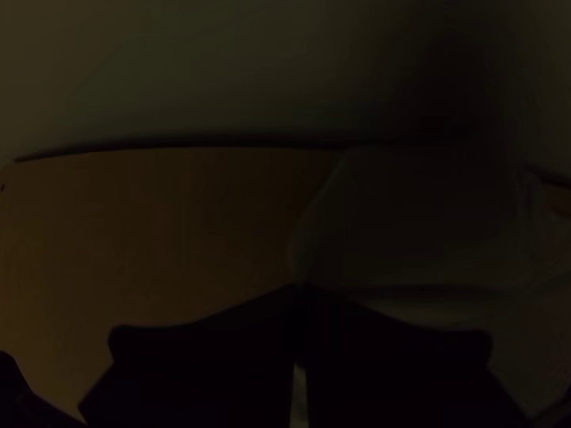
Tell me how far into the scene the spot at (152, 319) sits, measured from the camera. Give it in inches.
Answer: 5.0 in or so.
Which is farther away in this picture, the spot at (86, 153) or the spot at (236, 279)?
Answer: The spot at (86, 153) is further away.
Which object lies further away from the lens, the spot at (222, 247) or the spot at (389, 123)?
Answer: That's the spot at (389, 123).
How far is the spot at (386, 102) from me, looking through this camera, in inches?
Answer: Looks like 6.2 in.
